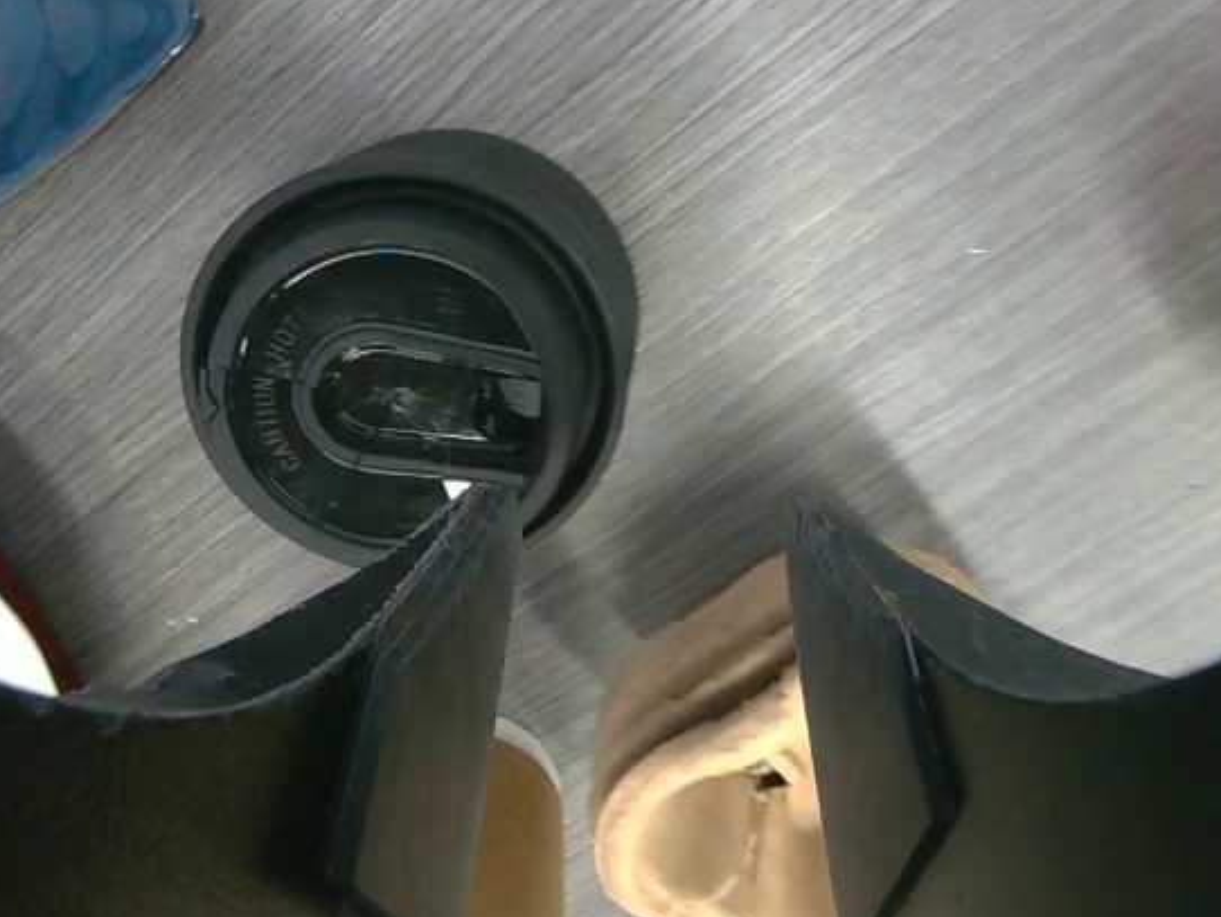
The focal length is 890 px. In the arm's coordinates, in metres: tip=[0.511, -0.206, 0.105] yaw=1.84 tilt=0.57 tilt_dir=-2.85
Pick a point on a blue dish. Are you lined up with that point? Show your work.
Blue dish: at (64, 21)
Going straight down, the gripper lands at: (656, 362)
Gap right in the picture: about -0.121 m
Gap up in the picture: about 0.080 m
Picture right, in the arm's axes = (cos(yaw), sin(yaw)) = (cos(1.84), sin(1.84)) = (-0.266, 0.964)
Picture up, in the arm's axes = (-sin(yaw), cos(yaw)) = (-0.964, -0.266)
Move = gap right * picture right + gap up * picture up = -0.121 * (-0.266, 0.964) + 0.080 * (-0.964, -0.266) = (-0.045, -0.138) m
New position = tip + move = (0.511, -0.206) + (-0.045, -0.138) = (0.466, -0.344) m
Distance to move = sqrt((-0.045)^2 + (-0.138)^2) = 0.145 m
Lined up (within 0.02 m)? 0.145 >= 0.02, so no
